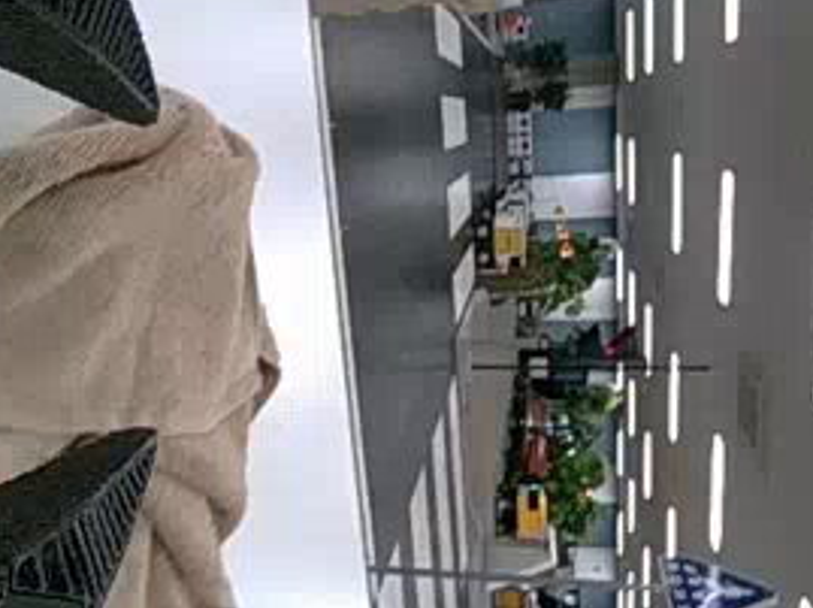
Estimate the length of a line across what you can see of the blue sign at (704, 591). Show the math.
Real size ≈ 43.2 cm
Edge pixels: (669, 599), (755, 582)
Size in pixels = √((755 − 669)² + (599 − 582)²) = 88 px
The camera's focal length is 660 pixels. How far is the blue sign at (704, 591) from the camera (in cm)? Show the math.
Depth = focal length × real size ÷ size in pixels = 660 × 43.2 ÷ 88 = 324.0 cm
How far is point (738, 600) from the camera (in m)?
2.999
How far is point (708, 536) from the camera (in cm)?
709.9
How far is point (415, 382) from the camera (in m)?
4.961
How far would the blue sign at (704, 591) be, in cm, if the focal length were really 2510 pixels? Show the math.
Depth = focal length × real size ÷ size in pixels = 2510 × 43.2 ÷ 88 = 1232.2 cm
